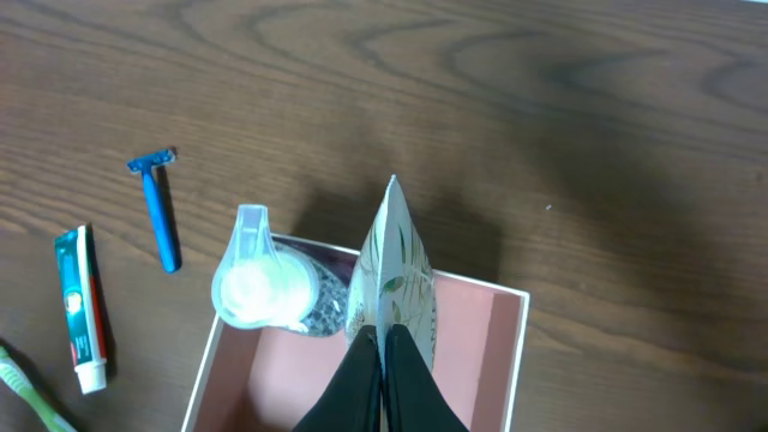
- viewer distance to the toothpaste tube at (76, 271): 13.4 inches
